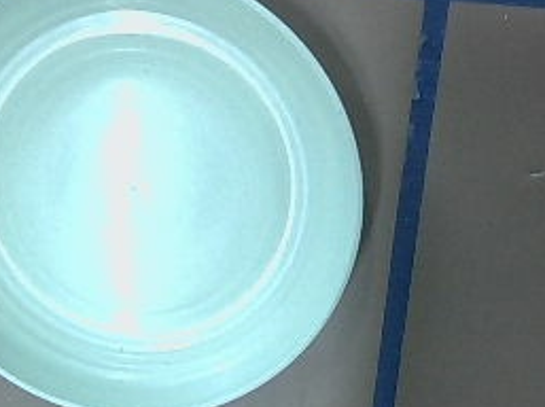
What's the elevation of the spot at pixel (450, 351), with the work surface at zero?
It's 0 cm up.
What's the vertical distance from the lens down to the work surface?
The camera is at 42 cm.
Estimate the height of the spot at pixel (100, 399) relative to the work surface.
Its height is 2 cm.
